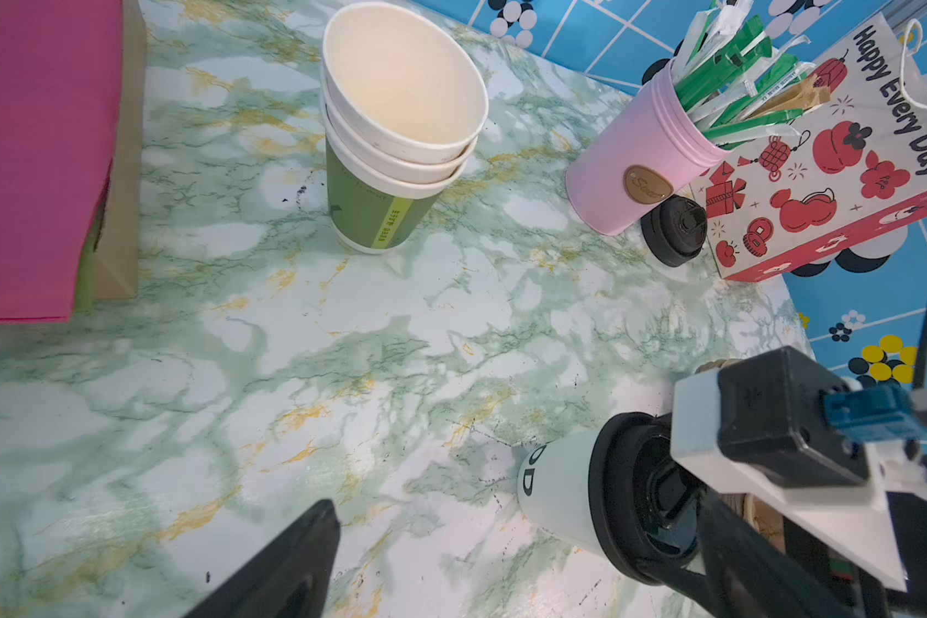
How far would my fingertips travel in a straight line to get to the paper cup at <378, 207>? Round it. 20 centimetres
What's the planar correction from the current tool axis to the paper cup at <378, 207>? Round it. left 8 centimetres, then up 4 centimetres
